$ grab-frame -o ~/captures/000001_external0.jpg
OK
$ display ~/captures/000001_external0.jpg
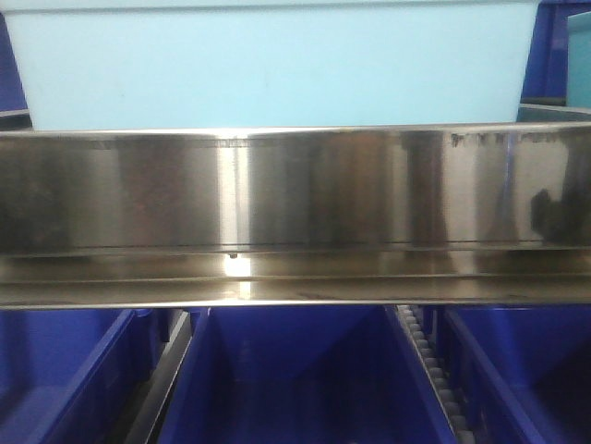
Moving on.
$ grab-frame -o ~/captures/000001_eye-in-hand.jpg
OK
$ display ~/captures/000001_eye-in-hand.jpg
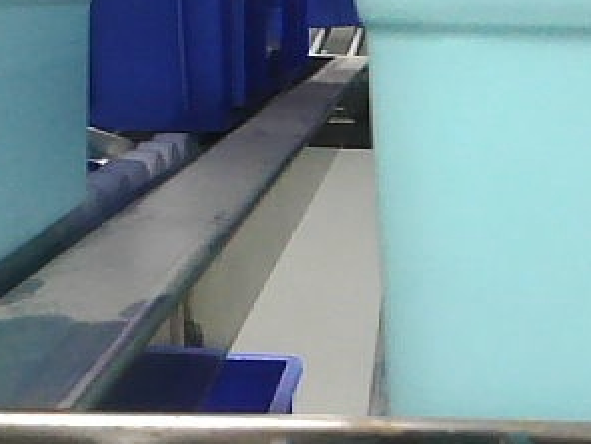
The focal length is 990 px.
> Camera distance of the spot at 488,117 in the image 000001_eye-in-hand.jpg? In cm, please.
21.2
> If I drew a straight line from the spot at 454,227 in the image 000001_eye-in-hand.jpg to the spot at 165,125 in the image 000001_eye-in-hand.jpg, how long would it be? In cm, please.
41.7
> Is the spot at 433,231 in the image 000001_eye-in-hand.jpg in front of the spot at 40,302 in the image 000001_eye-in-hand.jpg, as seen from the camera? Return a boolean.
True
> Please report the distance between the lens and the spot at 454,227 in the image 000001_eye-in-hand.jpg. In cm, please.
22.6
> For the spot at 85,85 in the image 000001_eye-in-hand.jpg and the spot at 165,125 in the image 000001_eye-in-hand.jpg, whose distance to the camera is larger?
spot at 165,125 in the image 000001_eye-in-hand.jpg
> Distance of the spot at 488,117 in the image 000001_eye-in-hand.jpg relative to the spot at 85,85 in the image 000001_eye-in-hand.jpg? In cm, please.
28.4
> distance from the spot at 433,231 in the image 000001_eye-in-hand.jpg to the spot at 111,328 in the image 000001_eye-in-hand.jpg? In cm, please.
10.8
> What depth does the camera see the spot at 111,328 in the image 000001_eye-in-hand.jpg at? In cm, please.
29.0
